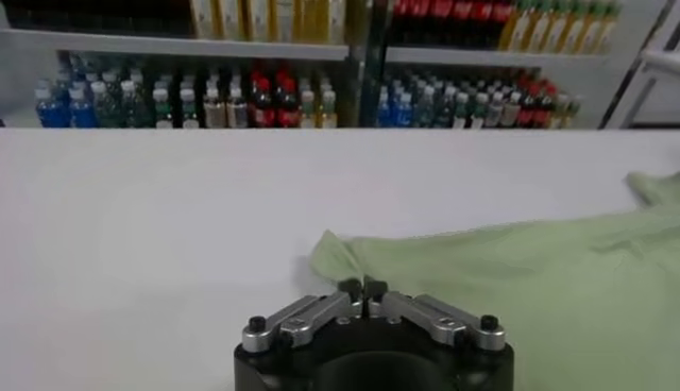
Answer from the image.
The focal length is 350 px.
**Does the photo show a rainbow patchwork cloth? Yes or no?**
no

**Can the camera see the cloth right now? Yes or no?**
yes

